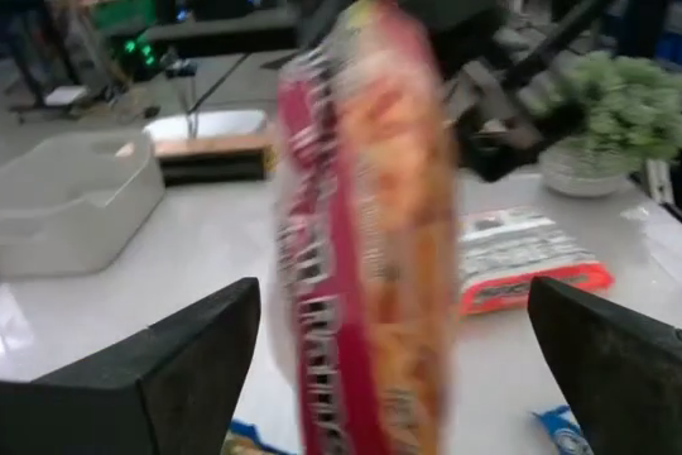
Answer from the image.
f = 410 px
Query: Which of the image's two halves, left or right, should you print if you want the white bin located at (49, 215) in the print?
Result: left
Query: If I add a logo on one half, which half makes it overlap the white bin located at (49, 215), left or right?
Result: left
